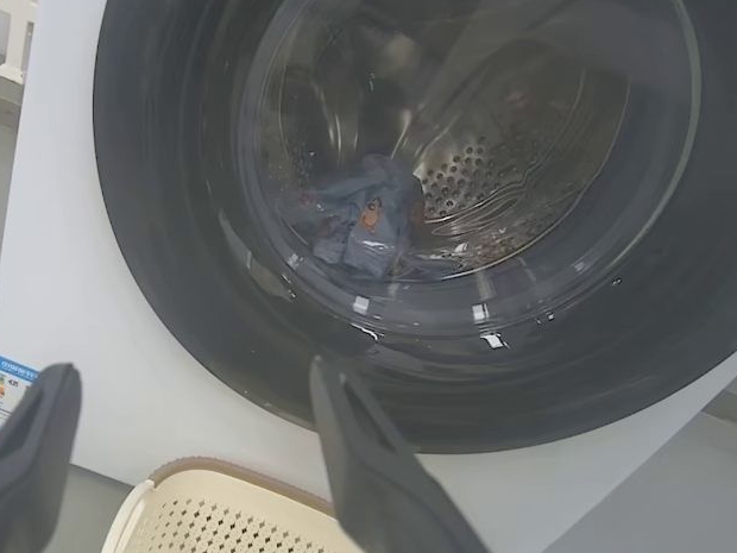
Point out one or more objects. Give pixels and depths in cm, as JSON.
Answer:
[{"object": "clothes", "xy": [361, 218], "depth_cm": 53.3}]

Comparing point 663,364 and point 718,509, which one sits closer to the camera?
point 663,364

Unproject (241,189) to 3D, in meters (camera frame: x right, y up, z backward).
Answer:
(-0.093, 0.065, -0.426)

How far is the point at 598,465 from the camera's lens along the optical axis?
0.56 meters

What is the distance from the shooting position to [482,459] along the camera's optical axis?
554 millimetres

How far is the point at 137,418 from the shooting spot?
52.0cm

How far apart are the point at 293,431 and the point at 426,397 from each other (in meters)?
0.13

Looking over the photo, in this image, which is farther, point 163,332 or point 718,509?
point 718,509

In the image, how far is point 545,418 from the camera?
0.48 metres

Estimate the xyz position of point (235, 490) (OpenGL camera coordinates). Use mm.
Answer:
(-116, -193, -507)

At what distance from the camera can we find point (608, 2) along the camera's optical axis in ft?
1.27

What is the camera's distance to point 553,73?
1.414 ft

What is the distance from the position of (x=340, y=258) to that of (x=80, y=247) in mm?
222

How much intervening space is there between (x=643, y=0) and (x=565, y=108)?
8.3cm

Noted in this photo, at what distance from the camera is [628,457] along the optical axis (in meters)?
0.56

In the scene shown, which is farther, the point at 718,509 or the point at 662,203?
the point at 718,509

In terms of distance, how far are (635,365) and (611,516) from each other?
0.58 meters

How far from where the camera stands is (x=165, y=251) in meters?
0.40
